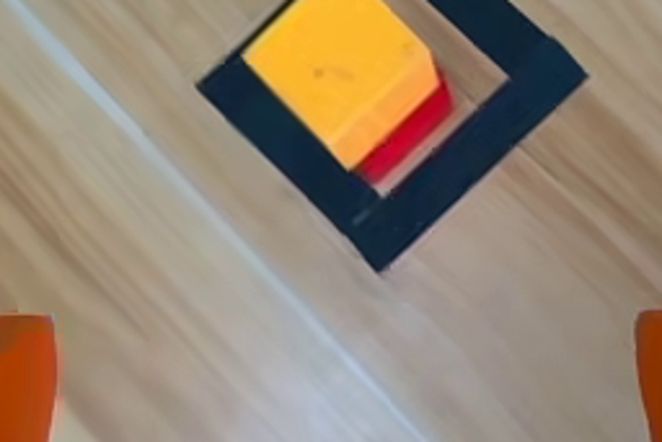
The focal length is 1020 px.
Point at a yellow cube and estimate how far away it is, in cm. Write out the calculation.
Pixel: (340, 52)
Edges: (291, 7), (400, 121)
Apparent size = √((400 − 291)² + (121 − 7)²) = 158 px
Real size ≈ 4.7 cm
Distance from the camera = focal length × real size / apparent size = 1020 × 4.7 / 158 = 30.3 cm
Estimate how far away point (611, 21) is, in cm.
35.7
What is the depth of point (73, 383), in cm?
38.5
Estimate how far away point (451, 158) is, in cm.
36.4
